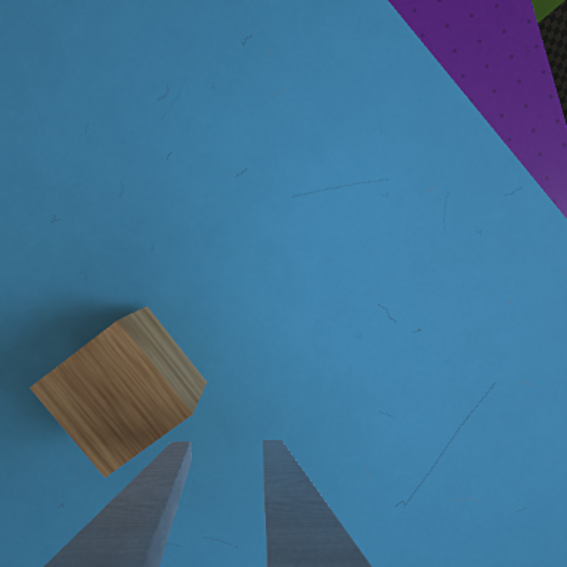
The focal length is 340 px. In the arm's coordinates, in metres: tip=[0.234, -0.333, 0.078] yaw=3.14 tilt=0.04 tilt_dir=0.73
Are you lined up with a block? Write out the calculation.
Block: at (121, 390)
Where the gripper would land: (236, 400)
Error right in the image ≈ -0.036 m
Error up in the image ≈ 0.017 m
Image right, in the arm's axes = (cos(yaw), sin(yaw)) = (cos(3.14), sin(3.14)) = (-1.000, 0.002)
Image up, in the arm's axes = (-sin(yaw), cos(yaw)) = (-0.002, -1.000)
Move = error right * image right + error up * image up = -0.036 * (-1.000, 0.002) + 0.017 * (-0.002, -1.000) = (0.036, -0.017) m
Target = tip + move = (0.234, -0.333) + (0.036, -0.017) = (0.270, -0.350) m
Length of the move = sqrt(0.036^2 + (-0.017)^2) = 0.040 m
Lined up (within 0.02 m)? 0.040 >= 0.02, so no
